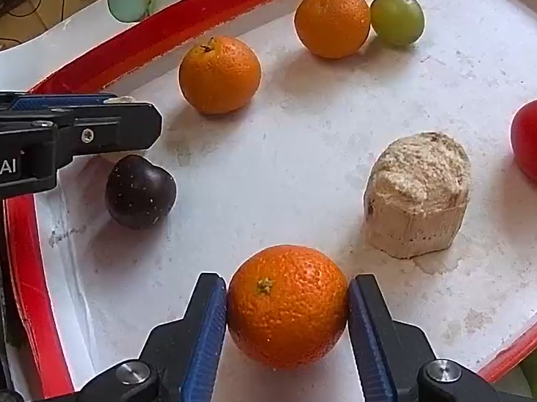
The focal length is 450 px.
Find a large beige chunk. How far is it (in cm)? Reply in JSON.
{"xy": [417, 196], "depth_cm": 13.0}
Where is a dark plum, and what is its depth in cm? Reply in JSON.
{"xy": [140, 191], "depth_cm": 15.7}
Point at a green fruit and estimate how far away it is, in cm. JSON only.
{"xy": [397, 18], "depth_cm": 19.7}
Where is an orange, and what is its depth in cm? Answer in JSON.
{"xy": [289, 306], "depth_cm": 11.3}
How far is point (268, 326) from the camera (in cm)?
11.3
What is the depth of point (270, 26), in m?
0.236
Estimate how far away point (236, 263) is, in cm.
15.7
